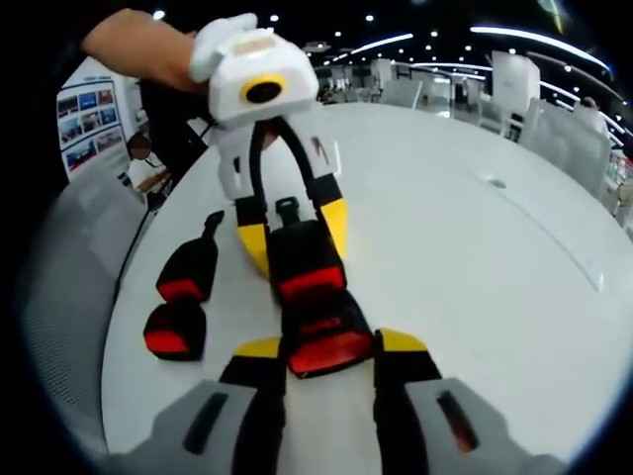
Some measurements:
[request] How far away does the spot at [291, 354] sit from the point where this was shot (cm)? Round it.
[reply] 10 cm
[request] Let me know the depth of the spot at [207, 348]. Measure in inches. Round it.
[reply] 5 in
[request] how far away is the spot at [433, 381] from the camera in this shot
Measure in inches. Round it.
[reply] 2 in
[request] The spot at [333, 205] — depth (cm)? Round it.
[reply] 16 cm
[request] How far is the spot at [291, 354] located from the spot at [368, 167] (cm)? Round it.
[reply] 30 cm
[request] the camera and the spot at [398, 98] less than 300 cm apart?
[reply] Yep
